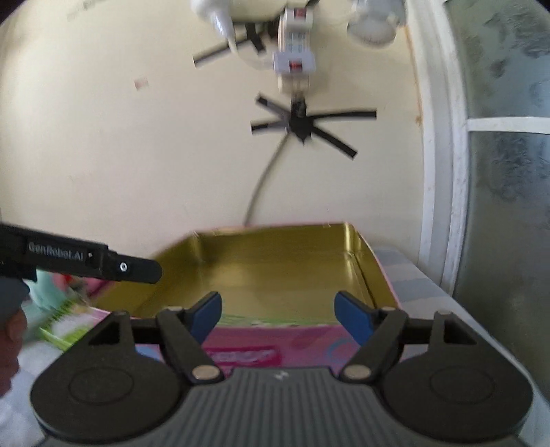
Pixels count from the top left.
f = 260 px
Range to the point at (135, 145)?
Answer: ~0.448 m
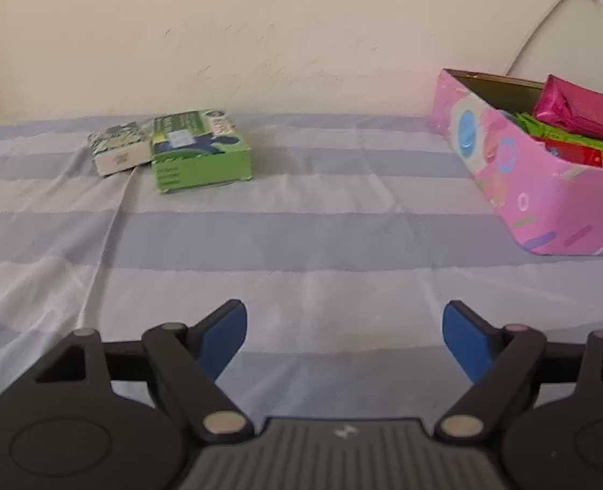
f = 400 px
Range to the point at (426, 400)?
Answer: ~0.170 m
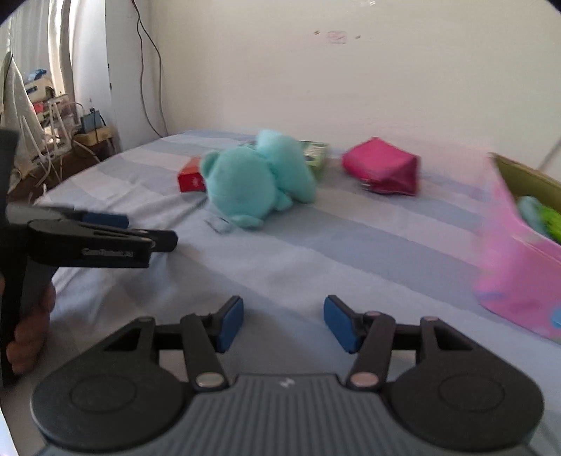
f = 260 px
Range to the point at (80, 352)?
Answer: ~0.128 m
